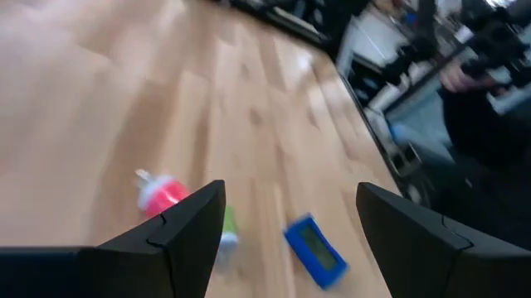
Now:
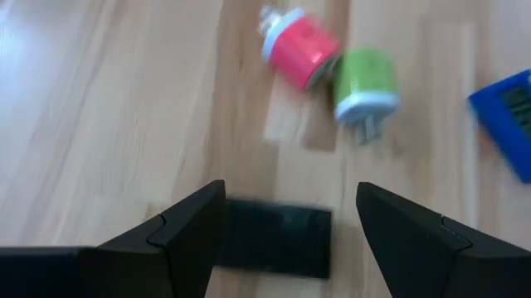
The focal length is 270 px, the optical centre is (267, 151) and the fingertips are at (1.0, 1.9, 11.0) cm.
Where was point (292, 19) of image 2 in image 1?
[164, 181]
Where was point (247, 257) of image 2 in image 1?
out of view
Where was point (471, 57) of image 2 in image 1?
[281, 203]
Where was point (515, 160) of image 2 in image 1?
[315, 274]
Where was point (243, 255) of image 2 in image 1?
out of view
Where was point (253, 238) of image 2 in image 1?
out of view
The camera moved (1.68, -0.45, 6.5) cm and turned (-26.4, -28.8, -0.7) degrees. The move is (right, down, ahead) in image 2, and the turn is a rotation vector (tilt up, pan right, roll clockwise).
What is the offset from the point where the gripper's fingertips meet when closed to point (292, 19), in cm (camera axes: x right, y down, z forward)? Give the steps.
In image 1: (164, 181)
Lens distortion: small, but the point shifts too little to triangulate reliably
Depth ~ 15.9 cm
Right of the camera = (x - centre x) * depth / focal length = (292 - 267) * 15.9 / 270 = 1.5 cm
Down from the camera = (y - centre y) * depth / focal length = (19 - 151) * 15.9 / 270 = -7.8 cm
Offset = (right, down, depth) - fingertips = (1.5, -7.8, 15.9) - (1.0, 1.9, 11.0) = (0.5, -9.7, 4.9) cm
Is that point where the fingertips would close? no
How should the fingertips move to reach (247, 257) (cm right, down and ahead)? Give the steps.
In image 1: out of view, so can't triangulate
Depth ~ 14.2 cm
Right of the camera = (x - centre x) * depth / focal length = (247 - 267) * 14.2 / 270 = -1.1 cm
Down from the camera = (y - centre y) * depth / focal length = (257 - 151) * 14.2 / 270 = 5.6 cm
Offset = (right, down, depth) - fingertips = (-1.1, 5.6, 14.2) - (1.0, 1.9, 11.0) = (-2.1, 3.7, 3.2) cm
Is that point where the fingertips would close? no
